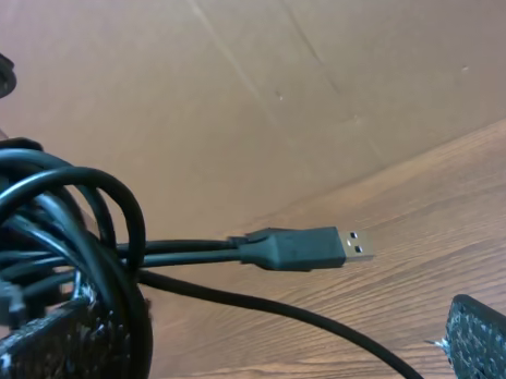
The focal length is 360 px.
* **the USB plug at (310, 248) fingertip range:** 1.1 in.
